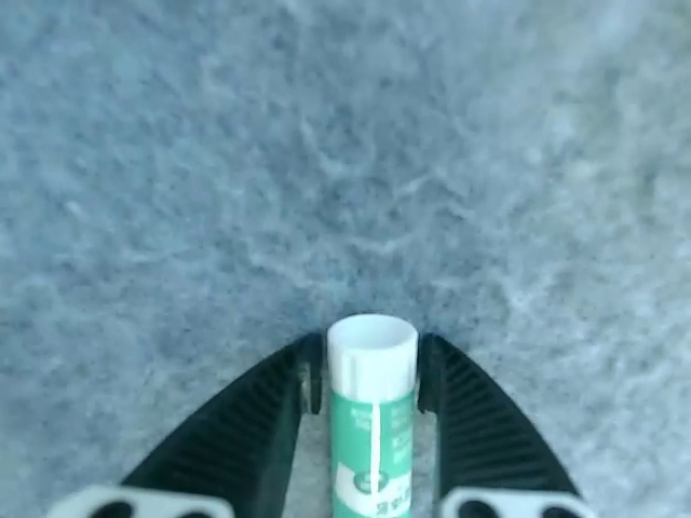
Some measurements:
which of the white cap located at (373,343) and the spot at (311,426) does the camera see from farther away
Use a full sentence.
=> Seen from the camera, of the white cap located at (373,343) and the spot at (311,426) the further one is the spot at (311,426).
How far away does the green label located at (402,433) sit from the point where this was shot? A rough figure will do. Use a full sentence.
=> The green label located at (402,433) sits 110 millimetres from the camera.
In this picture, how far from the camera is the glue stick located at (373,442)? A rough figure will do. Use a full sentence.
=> The depth of the glue stick located at (373,442) is 108 millimetres.
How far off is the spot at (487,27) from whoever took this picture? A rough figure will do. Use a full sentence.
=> From where the picture was taken, the spot at (487,27) is about 98 millimetres away.
